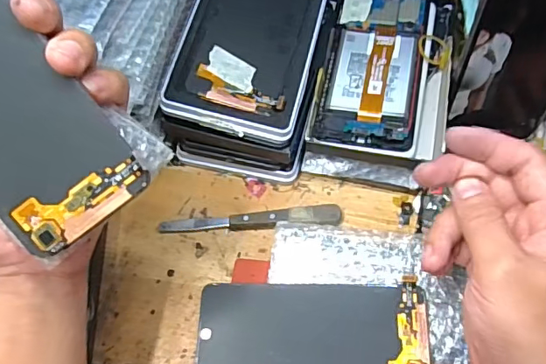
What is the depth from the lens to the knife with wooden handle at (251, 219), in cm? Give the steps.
Edges: (158, 225), (342, 214)
True size across the view ≈ 14.1 cm
Apparent size = √((342 − 158)² + (225 − 214)²) = 184 px
Focal length ≈ 500 px
Distance from the camera = focal length × true size ÷ apparent size = 500 × 14.1 ÷ 184 = 38.3 cm
